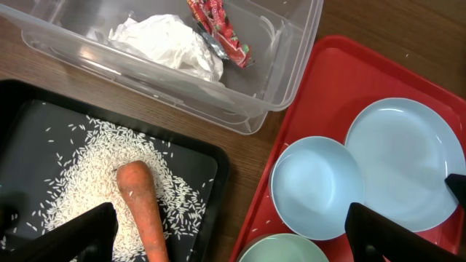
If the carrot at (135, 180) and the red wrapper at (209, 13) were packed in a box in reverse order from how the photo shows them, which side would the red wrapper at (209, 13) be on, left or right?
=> left
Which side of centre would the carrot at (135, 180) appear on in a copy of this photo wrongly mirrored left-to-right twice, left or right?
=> left
